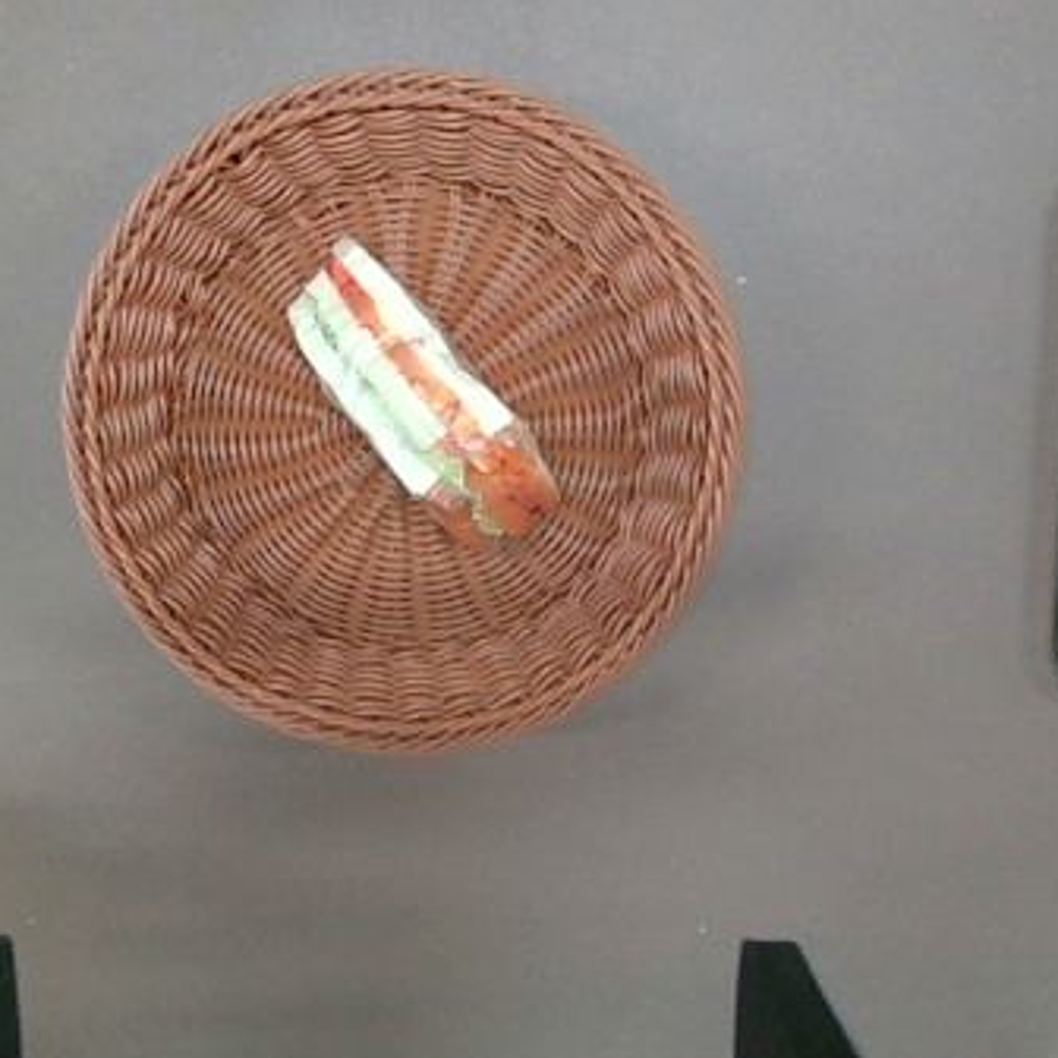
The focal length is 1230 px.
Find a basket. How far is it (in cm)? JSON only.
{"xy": [250, 521], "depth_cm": 57.4}
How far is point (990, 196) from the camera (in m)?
0.556
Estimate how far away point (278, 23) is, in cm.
54.4
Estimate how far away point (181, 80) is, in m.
0.549
